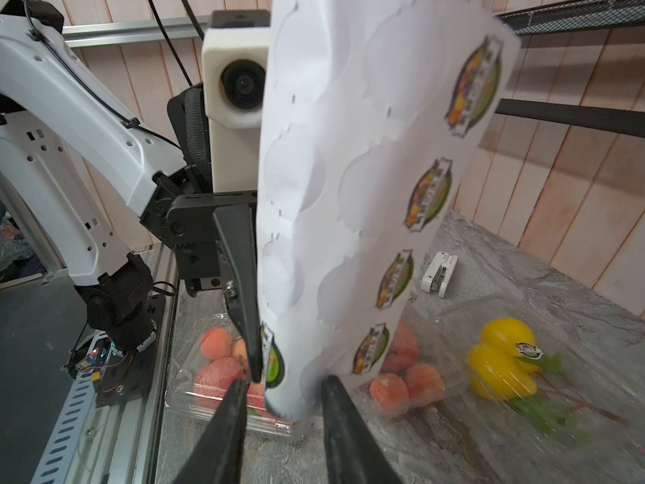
the surface at (x=487, y=250) camera distance = 62.7 cm
which farther the surface at (x=141, y=26) vs the surface at (x=3, y=118) = the surface at (x=141, y=26)
farther item, the surface at (x=73, y=114) vs the surface at (x=206, y=268) = the surface at (x=73, y=114)
the surface at (x=560, y=329) depth = 45.8 cm
measured depth of the surface at (x=443, y=203) = 7.8 cm
